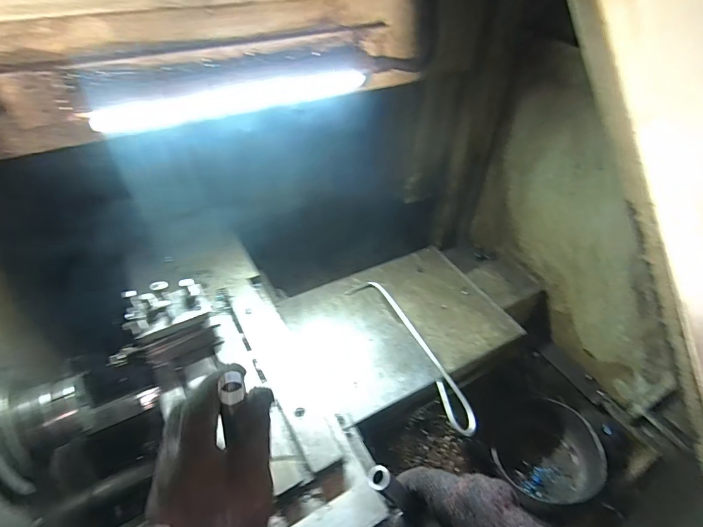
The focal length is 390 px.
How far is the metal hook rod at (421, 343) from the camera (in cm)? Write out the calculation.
Endpoints: (360, 284), (476, 430)
Actual size: about 33.7 cm
Apparent size = sqrt((476 - 360)^2 + (430 - 284)^2) = 186 px
Distance = focal length * actual size / apparent size = 390 * 33.7 / 186 = 70.7 cm
